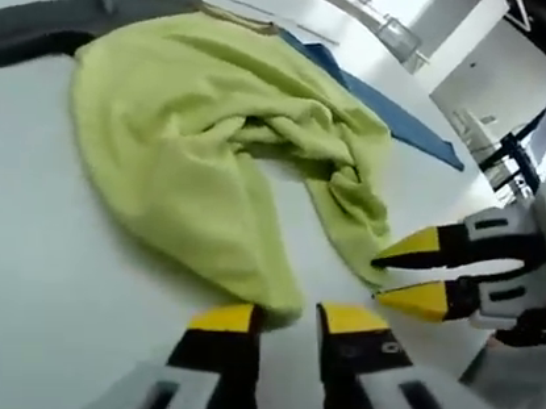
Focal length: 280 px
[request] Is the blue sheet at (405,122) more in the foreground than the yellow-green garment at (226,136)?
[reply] No
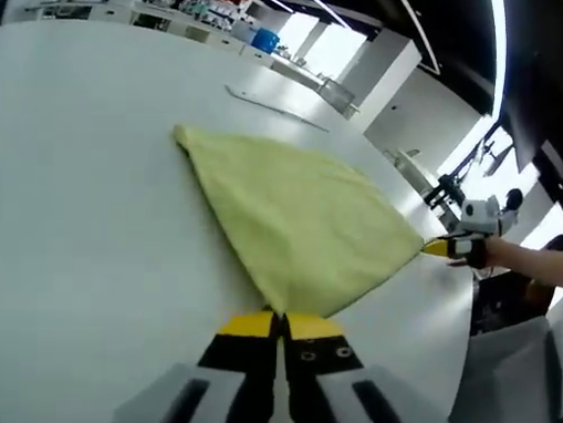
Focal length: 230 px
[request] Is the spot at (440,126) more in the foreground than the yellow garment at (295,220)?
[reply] No
